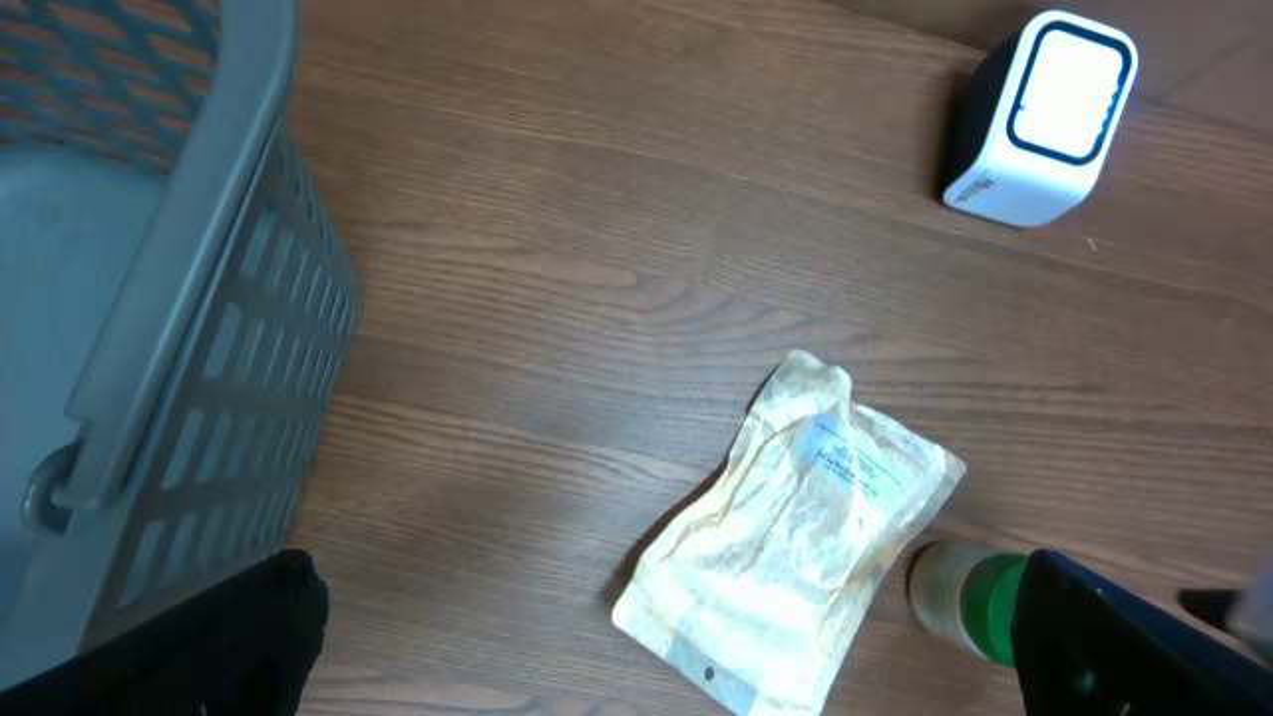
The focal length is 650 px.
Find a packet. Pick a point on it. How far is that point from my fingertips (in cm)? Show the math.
Where the fingertips would meet: at (633, 588), depth ≈ 9.5 cm
Packet: at (758, 575), depth ≈ 41.4 cm
Ahead = object depth − fingertip depth = 41.4 − 9.5 = 31.9 cm
Right of the fingertips ≈ 7.7 cm
Down from the fingertips ≈ 10.5 cm
Straight-line distance = √(ahead² + right² + down²) = √(31.9² + 7.7² + 10.5²) = 34.5 cm
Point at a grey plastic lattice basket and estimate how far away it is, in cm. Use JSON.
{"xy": [180, 287], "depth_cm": 16.0}
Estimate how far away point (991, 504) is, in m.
0.472
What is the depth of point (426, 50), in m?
0.458
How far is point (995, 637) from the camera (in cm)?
8.5
